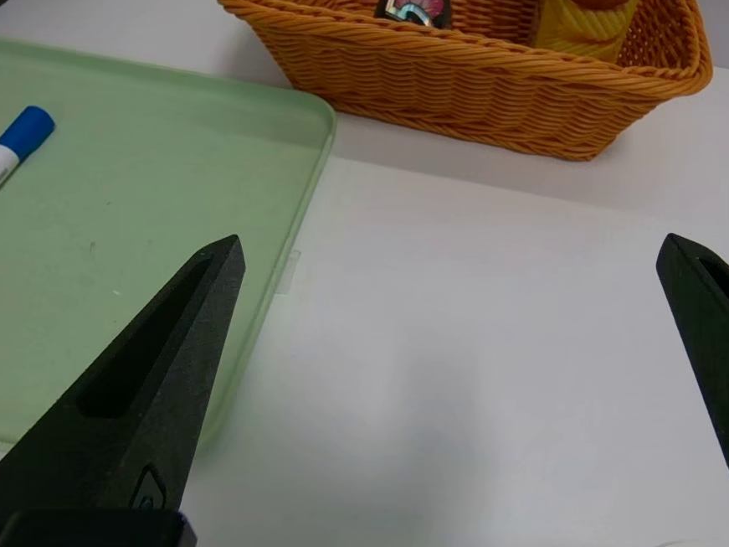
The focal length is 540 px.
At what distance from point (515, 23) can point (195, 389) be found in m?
0.440

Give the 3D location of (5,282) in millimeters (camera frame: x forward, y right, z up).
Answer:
(292, -185, -5)

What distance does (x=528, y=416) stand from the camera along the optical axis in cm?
25.6

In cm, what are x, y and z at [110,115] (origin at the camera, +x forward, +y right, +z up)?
(37.6, -17.0, 10.6)

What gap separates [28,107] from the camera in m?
0.353

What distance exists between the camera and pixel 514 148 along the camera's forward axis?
371 millimetres

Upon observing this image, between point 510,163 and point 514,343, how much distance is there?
5.61 inches

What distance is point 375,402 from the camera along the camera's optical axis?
259mm

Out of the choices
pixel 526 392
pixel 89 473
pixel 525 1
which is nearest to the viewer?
pixel 89 473

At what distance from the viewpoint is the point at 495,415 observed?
0.842 ft

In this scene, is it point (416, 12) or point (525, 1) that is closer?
point (416, 12)

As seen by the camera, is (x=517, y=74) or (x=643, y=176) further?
(x=643, y=176)

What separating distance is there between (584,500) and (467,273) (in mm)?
131

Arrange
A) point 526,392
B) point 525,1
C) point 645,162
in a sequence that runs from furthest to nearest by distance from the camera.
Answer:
point 525,1 > point 645,162 > point 526,392

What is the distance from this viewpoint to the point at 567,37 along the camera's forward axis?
35.9 centimetres

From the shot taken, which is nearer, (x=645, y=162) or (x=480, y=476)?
(x=480, y=476)

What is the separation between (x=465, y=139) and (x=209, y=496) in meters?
0.272

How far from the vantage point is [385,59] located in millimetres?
323

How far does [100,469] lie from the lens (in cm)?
6.5

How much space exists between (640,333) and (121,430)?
283 mm

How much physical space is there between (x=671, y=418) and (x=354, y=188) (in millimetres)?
220

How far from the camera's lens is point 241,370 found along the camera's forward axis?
266 millimetres

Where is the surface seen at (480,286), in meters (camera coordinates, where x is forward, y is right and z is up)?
(0.303, 0.066, -0.007)
